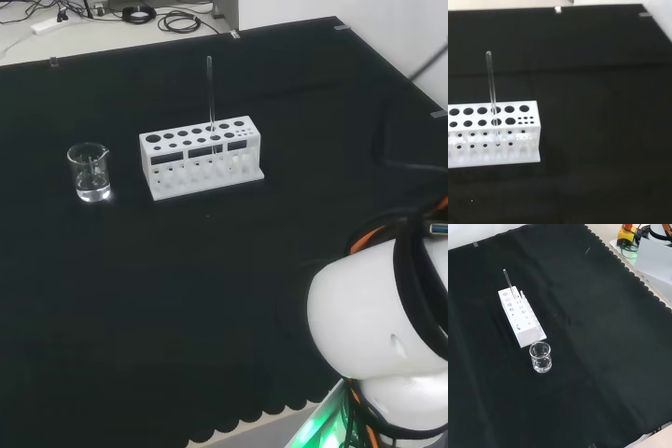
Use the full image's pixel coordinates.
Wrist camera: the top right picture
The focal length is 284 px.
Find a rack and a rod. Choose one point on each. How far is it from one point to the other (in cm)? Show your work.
Rack: at (481, 136), depth ≈ 58.7 cm
Rod: at (491, 88), depth ≈ 52.2 cm
Offset in the image plane ≈ 9.6 cm
Depth offset = 58.7 - 52.2 = 6.5 cm
Straight-line distance = sqrt(offset in the image plane^2 + depth offset^2) = sqrt(9.6^2 + 6.5^2) = 11.6 cm
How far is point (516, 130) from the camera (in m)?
0.574
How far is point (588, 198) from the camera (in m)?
0.569
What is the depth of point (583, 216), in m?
0.545
